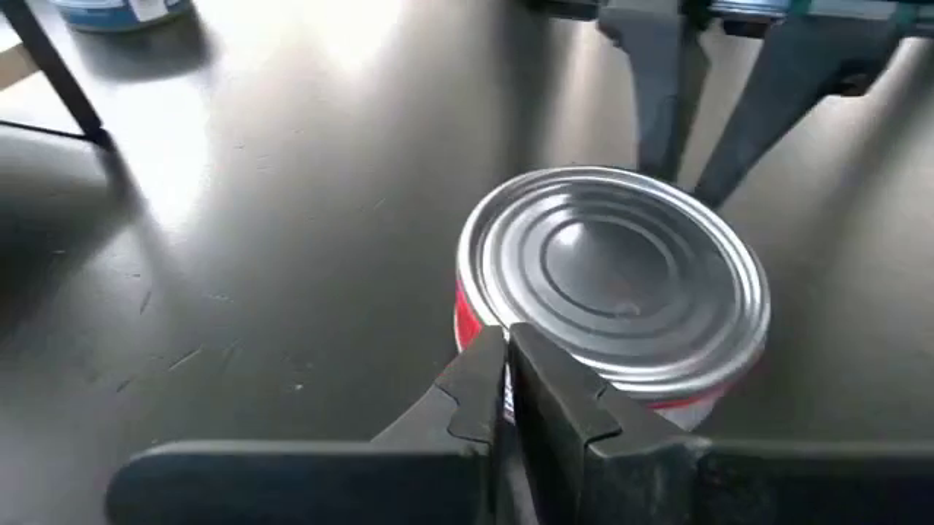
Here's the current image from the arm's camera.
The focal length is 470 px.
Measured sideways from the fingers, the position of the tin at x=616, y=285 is 1.1 inches right.
